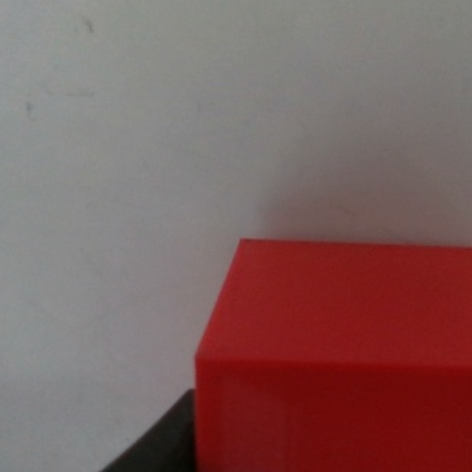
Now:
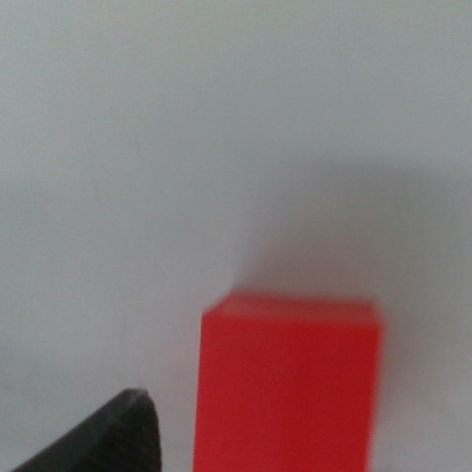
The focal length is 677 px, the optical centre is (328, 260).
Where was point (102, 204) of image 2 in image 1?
[44, 115]
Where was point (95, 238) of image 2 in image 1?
[41, 174]
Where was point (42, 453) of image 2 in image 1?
on the gripper
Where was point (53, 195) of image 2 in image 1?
out of view
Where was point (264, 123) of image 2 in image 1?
out of view
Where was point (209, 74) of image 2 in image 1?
out of view
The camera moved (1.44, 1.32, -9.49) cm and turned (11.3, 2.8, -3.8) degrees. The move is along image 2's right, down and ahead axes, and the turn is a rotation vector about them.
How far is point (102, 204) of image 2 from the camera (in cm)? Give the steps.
Same point in image 1: (44, 115)
Lens distortion: small
Without the rotation = (44, 115) rotated by (-11.3, -2.8, 3.8) degrees = (18, 230)
Disparity in x = 18 - 102 = -84 px
Pixels from centre = 18 - 328 = -310 px
Depth = (focal length * move right - pixels from centre * move ahead) / disparity = (677 * 1.44 - (-310) * (-9.49)) / (-84) = (974.88 - 2941.9) / (-84) = -1967.02 / (-84) = 23.4 cm
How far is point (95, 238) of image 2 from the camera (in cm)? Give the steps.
Same point in image 1: (41, 174)
Lens distortion: small
Without the rotation = (41, 174) rotated by (-11.3, -2.8, 3.8) degrees = (6, 287)
Disparity in x = 6 - 95 = -89 px
Pixels from centre = 6 - 328 = -322 px
Depth = (focal length * move right - pixels from centre * move ahead) / disparity = (677 * 1.44 - (-322) * (-9.49)) / (-89) = (974.88 - 3055.78) / (-89) = -2080.9 / (-89) = 23.4 cm
